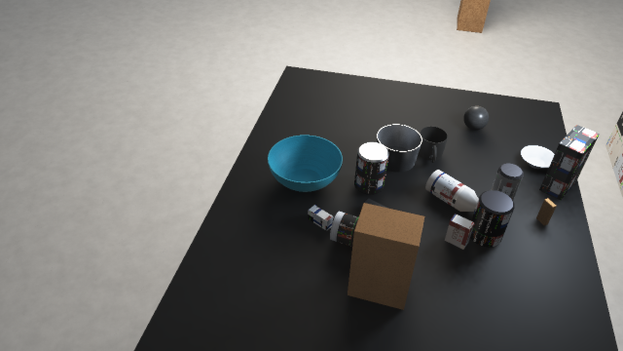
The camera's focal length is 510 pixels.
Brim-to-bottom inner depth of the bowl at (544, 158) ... 21mm
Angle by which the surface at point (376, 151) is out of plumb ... 90°
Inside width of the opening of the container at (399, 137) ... 112mm
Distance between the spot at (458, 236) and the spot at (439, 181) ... 155mm
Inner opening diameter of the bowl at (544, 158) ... 81mm
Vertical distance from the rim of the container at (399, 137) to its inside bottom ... 67mm
